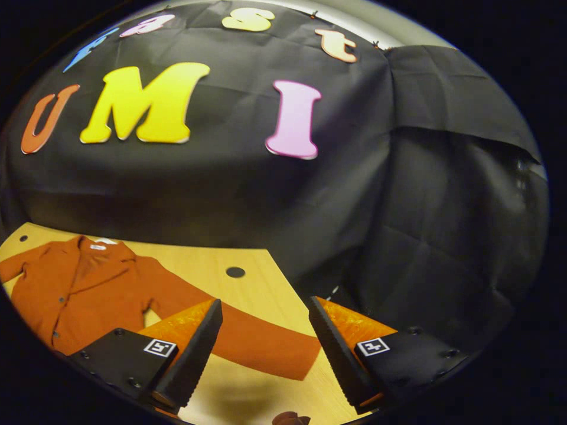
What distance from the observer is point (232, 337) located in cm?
24.8

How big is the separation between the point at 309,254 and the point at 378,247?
0.851 ft

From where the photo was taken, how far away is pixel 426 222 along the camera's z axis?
1.602 feet

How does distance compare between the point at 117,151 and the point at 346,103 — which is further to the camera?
the point at 346,103

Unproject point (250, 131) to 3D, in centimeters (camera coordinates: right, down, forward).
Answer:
(-8.4, -24.5, 45.5)

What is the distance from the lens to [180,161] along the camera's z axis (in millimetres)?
408

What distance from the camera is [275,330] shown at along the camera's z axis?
0.286 m

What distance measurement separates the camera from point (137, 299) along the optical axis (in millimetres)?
253

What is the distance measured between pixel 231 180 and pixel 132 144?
298mm

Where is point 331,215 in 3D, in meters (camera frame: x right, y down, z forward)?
(0.169, 0.012, 0.650)

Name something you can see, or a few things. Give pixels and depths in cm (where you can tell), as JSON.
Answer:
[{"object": "table", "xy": [248, 288], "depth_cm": 40.0}, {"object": "shirt", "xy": [82, 288]}]

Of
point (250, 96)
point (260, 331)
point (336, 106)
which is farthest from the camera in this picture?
point (336, 106)

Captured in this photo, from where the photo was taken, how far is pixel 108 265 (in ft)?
0.960

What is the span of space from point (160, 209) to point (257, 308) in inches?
15.12

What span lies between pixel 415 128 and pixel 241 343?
0.846 meters

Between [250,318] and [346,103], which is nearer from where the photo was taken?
[250,318]

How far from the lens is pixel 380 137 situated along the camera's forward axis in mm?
590

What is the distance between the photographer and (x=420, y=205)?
50.7 centimetres
